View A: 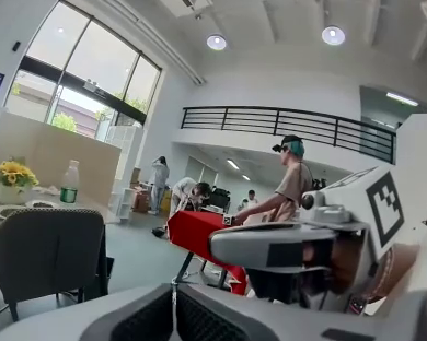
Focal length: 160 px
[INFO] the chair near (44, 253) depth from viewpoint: 0.9ft.
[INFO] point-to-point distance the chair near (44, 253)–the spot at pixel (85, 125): 13.8ft.
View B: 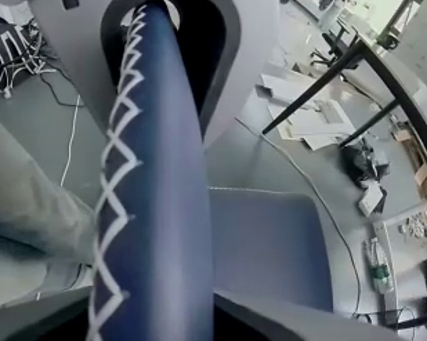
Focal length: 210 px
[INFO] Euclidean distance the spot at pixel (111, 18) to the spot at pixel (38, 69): 5.2ft.
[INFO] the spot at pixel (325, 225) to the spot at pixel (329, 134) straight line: 2.3ft.
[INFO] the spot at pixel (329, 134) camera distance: 5.0ft.
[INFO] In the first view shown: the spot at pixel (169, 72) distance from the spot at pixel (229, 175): 14.6ft.
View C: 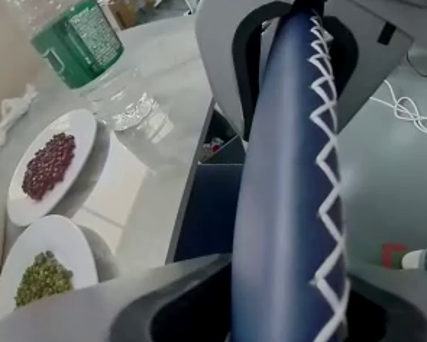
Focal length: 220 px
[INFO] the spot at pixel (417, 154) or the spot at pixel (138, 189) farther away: The spot at pixel (417, 154).
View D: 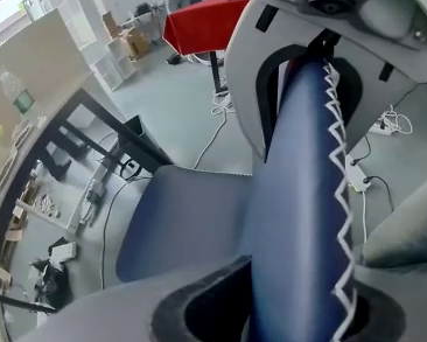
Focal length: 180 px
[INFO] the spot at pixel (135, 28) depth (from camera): 10.1ft.
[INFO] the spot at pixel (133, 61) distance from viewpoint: 10.6ft.
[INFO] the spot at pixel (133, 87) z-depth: 8.0ft.
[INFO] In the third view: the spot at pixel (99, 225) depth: 0.6ft.
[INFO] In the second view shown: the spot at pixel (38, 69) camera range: 3.3ft.
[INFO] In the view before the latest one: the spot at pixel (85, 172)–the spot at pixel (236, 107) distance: 0.6ft.
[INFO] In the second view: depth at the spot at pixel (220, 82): 0.3ft.
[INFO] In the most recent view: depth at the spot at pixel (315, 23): 0.2ft.
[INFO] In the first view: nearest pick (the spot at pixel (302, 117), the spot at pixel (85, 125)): The spot at pixel (85, 125).
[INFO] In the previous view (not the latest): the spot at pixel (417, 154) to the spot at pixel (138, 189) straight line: 3.8ft.
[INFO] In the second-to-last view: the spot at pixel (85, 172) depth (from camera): 0.7ft.
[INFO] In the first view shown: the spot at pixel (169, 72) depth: 16.3ft.
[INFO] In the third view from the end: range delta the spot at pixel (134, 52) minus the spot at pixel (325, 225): -3.5ft.
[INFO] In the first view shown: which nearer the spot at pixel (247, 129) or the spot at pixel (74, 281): The spot at pixel (74, 281).
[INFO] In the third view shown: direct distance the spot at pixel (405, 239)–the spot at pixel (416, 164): 1.2ft.
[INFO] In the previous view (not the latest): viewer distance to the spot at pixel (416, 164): 2.4ft.
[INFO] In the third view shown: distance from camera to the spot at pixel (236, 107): 0.4ft.
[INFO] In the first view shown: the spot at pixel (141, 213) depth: 12.4ft.
